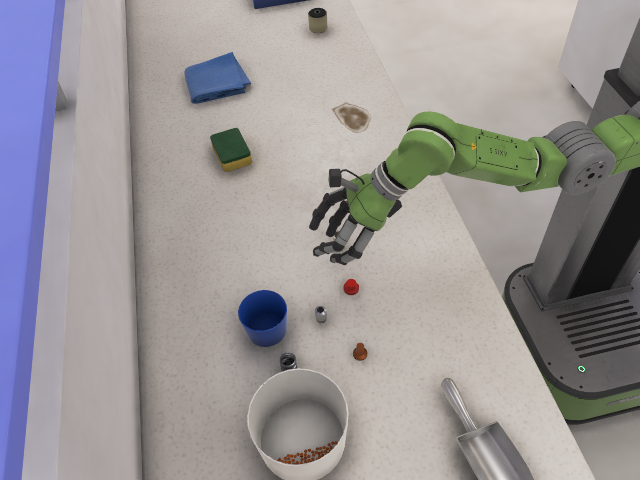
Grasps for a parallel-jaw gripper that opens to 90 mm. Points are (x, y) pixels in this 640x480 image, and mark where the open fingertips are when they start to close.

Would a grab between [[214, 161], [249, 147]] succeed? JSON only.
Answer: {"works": true}

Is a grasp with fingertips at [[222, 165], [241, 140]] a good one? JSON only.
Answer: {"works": false, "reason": "too_narrow"}

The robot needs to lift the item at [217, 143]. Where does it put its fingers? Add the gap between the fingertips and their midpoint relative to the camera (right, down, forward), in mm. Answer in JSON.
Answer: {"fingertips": [[212, 158], [250, 147]], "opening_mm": 86, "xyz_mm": [-191, -188, 1284]}

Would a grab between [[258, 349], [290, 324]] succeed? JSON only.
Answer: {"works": true}

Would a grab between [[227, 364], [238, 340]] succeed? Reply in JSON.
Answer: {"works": false, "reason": "misses"}

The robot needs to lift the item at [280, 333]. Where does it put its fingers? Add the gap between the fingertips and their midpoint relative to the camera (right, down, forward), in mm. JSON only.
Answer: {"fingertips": [[264, 328], [270, 349]], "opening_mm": 41, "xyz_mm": [-85, 161, 964]}

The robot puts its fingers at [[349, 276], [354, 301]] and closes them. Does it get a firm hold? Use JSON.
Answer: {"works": true}

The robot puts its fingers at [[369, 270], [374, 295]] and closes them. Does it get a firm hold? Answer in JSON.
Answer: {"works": false, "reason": "misses"}

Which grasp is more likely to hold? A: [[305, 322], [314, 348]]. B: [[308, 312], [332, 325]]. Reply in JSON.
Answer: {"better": "B", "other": "misses"}

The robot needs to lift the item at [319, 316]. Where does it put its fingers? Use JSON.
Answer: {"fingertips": [[309, 318], [332, 316]]}

